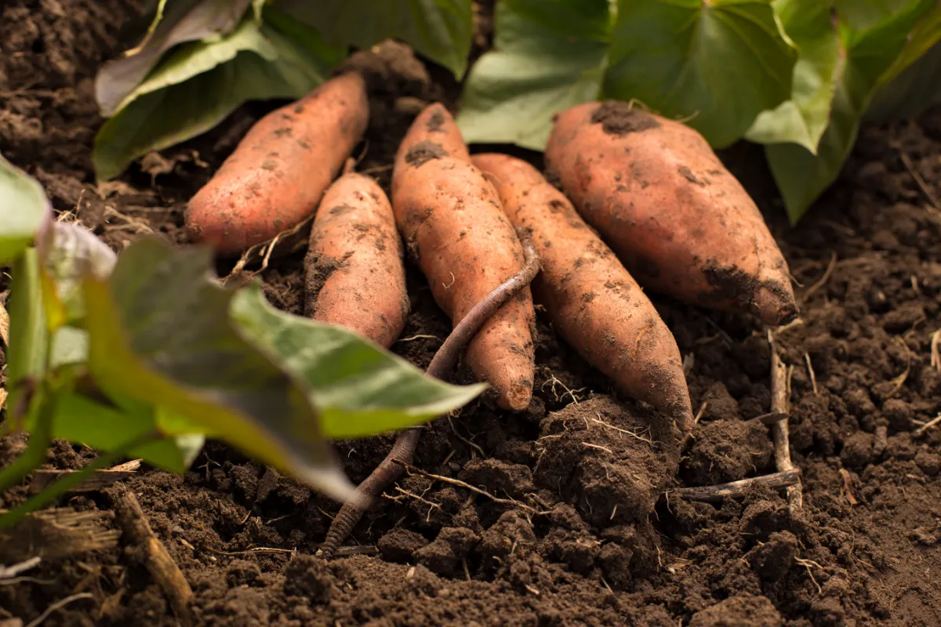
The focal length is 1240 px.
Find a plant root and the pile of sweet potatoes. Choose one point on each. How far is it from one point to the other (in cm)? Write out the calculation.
Plant root: at (434, 371), depth: about 63.4 cm
Pile of sweet potatoes: at (474, 243), depth: about 66.7 cm
Gap in the image plane: about 7.0 cm
Depth gap = 66.7 - 63.4 = 3.3 cm
Straight-line distance = sqrt(gap in the image plane^2 + depth gap^2) = sqrt(7.0^2 + 3.3^2) = 7.7 cm
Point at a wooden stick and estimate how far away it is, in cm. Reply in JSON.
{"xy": [782, 424], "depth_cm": 67.3}
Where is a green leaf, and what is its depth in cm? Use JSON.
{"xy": [201, 362], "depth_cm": 45.4}
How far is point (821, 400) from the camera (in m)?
0.690
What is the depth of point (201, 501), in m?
0.608
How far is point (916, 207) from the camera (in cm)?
81.6
